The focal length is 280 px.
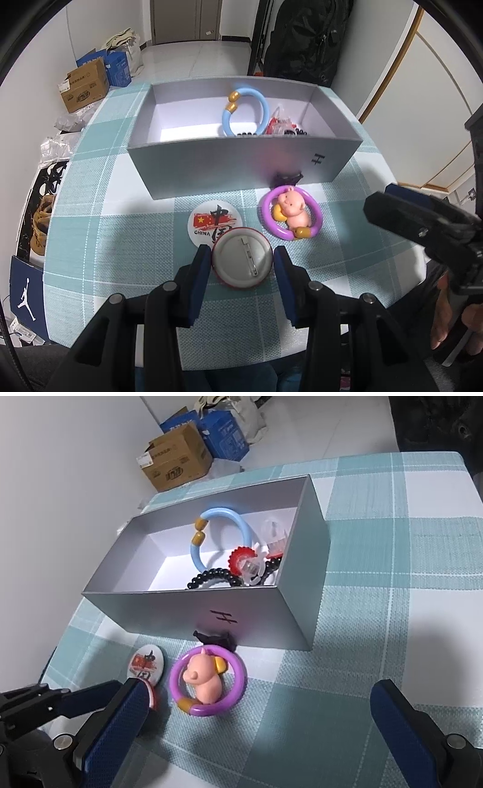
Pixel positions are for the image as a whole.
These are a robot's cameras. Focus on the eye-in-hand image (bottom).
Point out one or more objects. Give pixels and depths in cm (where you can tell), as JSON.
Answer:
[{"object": "pig ring", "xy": [207, 679]}, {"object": "checked teal cloth", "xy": [390, 577], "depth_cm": 16.9}]

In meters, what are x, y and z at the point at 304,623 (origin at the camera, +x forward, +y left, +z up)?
(0.151, -0.034, -0.017)

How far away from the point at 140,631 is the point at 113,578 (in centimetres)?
5.8

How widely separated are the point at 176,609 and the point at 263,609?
0.06 m

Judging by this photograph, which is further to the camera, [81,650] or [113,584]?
[81,650]

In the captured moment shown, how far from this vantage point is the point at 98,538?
3.538ft

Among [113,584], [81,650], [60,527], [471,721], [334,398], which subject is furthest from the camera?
[334,398]

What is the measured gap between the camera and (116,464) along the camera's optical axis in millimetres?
1088

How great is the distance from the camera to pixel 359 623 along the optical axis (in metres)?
0.16

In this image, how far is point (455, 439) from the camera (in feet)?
0.84

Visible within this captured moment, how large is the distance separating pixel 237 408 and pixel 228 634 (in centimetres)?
151.3

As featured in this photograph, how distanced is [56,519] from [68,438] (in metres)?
0.34

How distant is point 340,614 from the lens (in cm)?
17.1

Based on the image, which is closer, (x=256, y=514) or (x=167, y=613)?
(x=167, y=613)

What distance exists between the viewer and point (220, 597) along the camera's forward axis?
143mm

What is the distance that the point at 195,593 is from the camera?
14.7 cm

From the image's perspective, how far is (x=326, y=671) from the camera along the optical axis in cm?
15.2

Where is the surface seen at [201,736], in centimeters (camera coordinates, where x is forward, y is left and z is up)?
(16.0, 2.6, -9.1)
